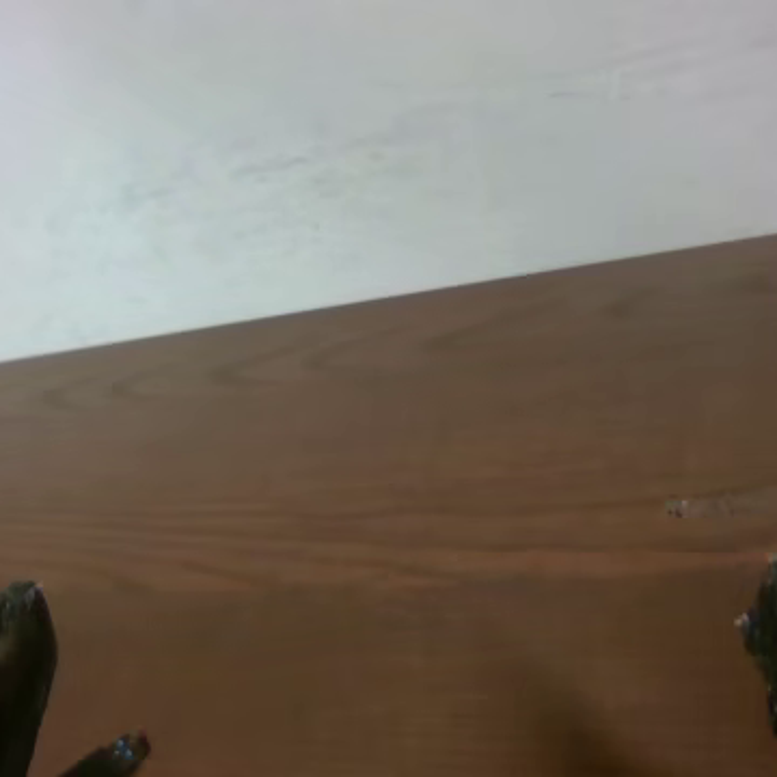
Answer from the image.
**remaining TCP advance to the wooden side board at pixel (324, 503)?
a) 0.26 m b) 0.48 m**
a

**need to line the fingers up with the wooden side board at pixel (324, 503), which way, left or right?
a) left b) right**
a

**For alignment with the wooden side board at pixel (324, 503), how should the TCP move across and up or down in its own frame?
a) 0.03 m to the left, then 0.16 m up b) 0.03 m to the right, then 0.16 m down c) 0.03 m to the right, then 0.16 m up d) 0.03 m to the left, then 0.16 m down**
d

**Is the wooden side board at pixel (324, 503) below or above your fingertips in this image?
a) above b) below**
a

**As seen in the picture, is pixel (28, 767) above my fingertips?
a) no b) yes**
a

